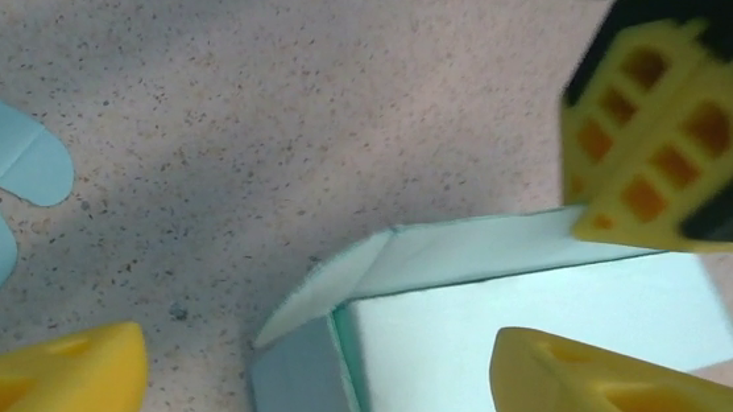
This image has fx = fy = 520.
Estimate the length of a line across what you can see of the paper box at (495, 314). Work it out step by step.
Real size ≈ 17.7 cm
Endpoints: (251, 378), (699, 262)
Apparent size = √((699 - 251)² + (378 - 262)²) = 463 px
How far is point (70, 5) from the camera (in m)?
0.312
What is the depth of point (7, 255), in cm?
23.3
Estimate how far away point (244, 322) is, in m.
0.244
